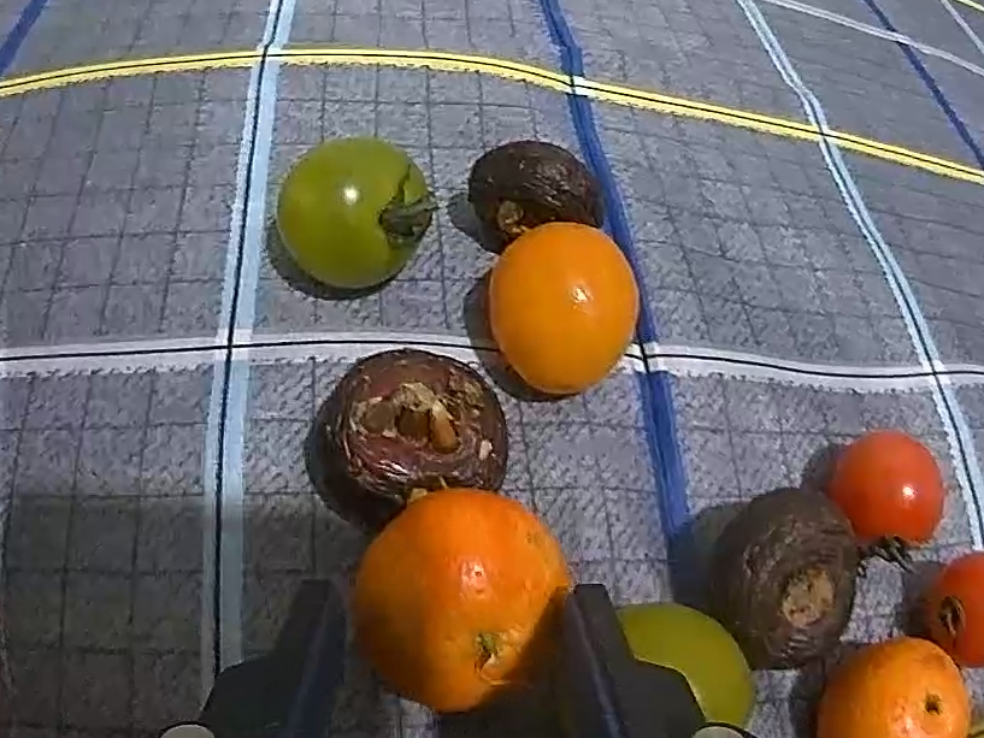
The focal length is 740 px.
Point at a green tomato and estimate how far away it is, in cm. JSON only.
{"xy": [355, 205], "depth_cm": 16.0}
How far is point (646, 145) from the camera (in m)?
0.225
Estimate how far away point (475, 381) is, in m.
0.152
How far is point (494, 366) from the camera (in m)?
0.178
